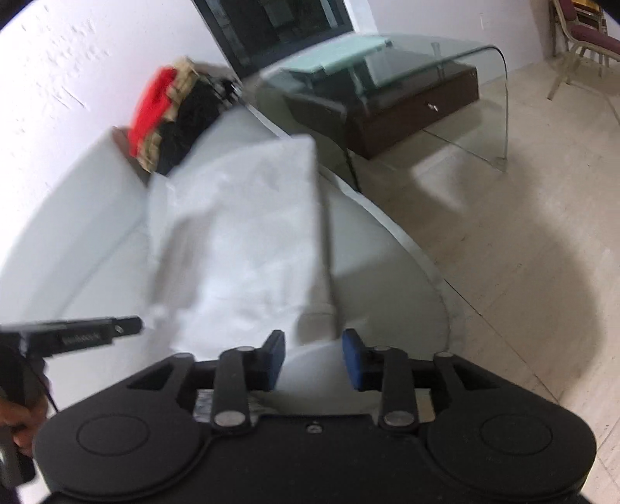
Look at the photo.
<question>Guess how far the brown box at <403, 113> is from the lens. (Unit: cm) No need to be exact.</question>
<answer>52 centimetres</answer>
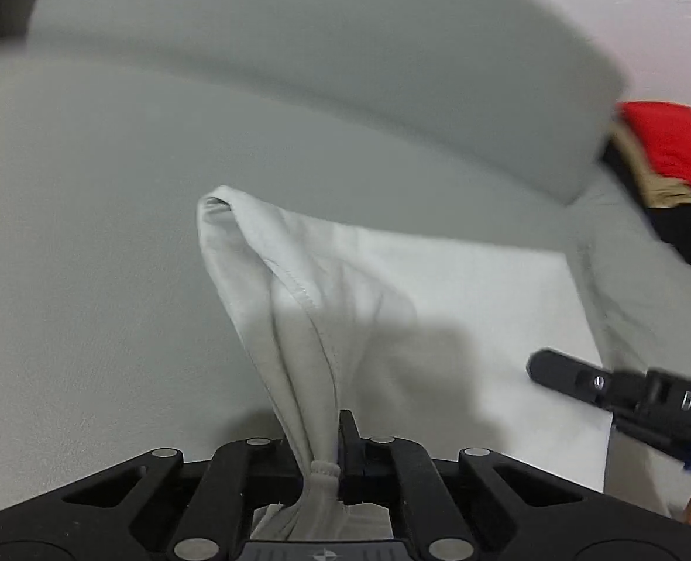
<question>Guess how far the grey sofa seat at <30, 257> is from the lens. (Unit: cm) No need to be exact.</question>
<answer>20 centimetres</answer>
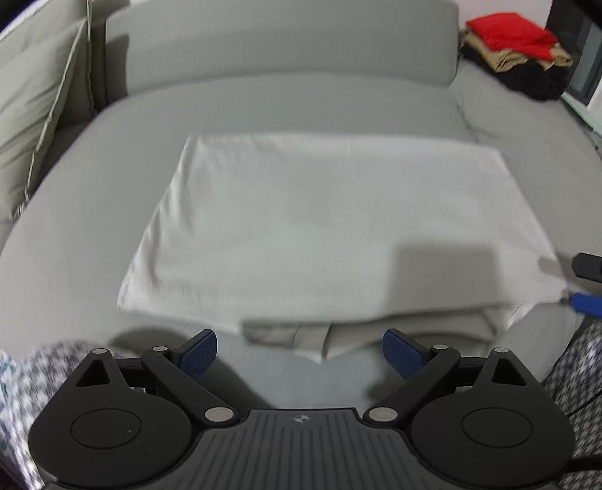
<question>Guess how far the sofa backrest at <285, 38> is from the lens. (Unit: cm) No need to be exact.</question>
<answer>42 centimetres</answer>
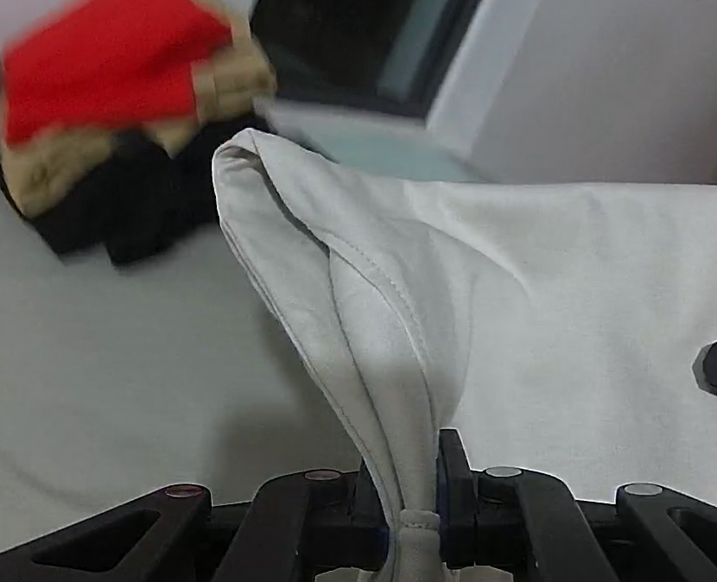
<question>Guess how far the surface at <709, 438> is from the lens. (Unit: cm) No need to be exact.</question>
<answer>17 centimetres</answer>
